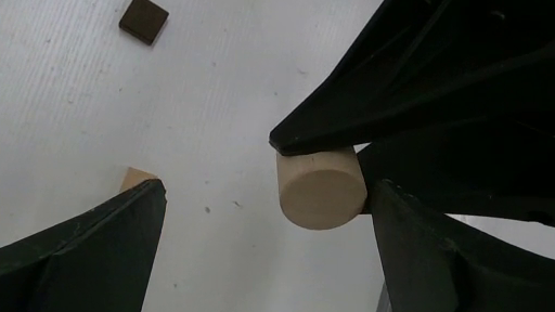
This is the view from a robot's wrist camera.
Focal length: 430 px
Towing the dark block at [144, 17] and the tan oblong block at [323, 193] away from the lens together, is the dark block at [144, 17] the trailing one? No
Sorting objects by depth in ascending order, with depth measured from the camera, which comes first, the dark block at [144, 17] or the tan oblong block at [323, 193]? The tan oblong block
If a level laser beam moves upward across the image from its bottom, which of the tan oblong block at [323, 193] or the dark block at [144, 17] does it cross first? The tan oblong block
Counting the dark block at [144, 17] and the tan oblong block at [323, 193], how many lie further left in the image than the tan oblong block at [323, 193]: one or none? One
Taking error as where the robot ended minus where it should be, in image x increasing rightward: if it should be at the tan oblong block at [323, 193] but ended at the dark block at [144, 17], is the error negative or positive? Negative
